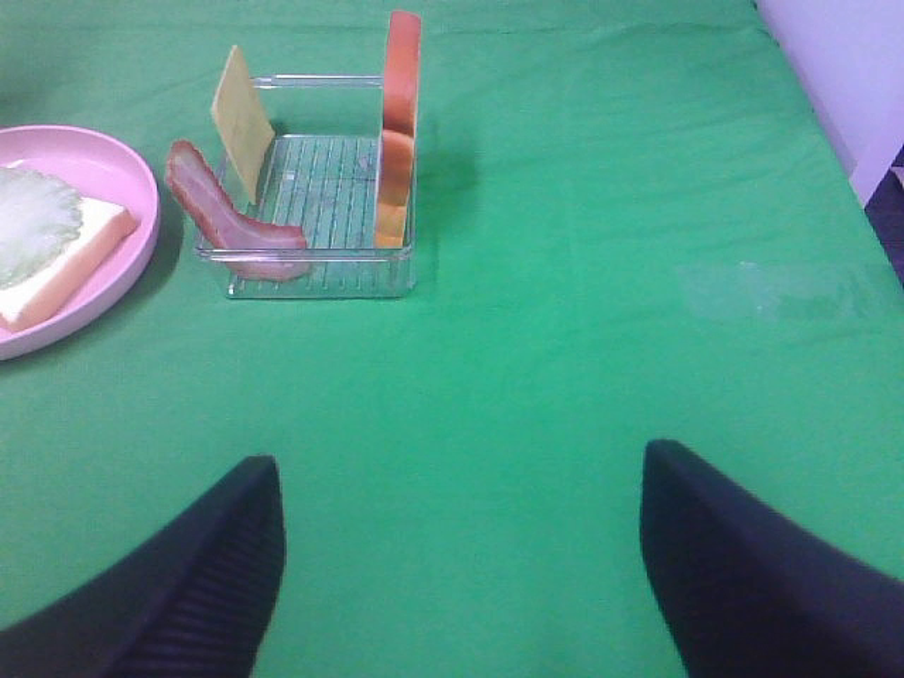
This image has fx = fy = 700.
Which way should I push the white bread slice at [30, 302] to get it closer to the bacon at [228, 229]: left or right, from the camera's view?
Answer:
Right
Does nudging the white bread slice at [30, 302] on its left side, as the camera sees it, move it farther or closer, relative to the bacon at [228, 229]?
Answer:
Closer
